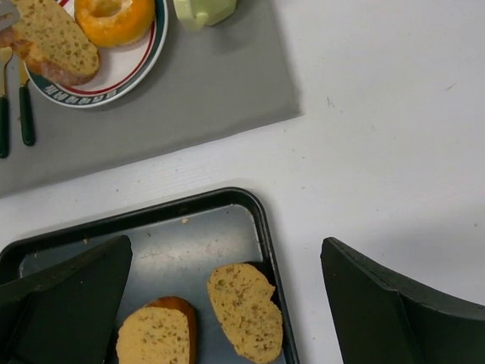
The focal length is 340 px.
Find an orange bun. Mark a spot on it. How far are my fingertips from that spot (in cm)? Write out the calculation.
Where the fingertips would meet: at (224, 245), depth ≈ 14.9 cm
Orange bun: at (115, 17), depth ≈ 37.9 cm
Forward = object depth − fingertip depth = 37.9 − 14.9 = 23.0 cm
Right of the fingertips ≈ -13.4 cm
Down from the fingertips ≈ -23.0 cm
Distance = √(forward² + right² + down²) = √(23.0² + (-13.4)² + (-23.0)²) = 35.2 cm
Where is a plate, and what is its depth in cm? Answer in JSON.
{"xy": [120, 81], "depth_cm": 40.4}
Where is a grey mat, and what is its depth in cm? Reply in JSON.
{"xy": [213, 85], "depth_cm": 38.6}
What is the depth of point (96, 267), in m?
0.116
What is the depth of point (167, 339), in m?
0.349
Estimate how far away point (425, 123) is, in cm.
34.6
